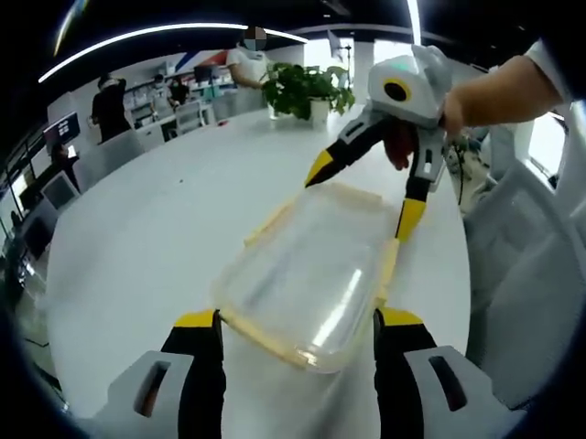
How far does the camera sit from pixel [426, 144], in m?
About 0.152 m.
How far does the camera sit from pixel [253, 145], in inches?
About 22.1 in.
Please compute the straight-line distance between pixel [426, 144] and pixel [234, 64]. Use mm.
About 1658 mm.
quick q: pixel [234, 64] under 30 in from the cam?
No.
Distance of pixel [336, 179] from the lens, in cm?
About 38.1 cm.
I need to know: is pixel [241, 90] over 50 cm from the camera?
Yes.
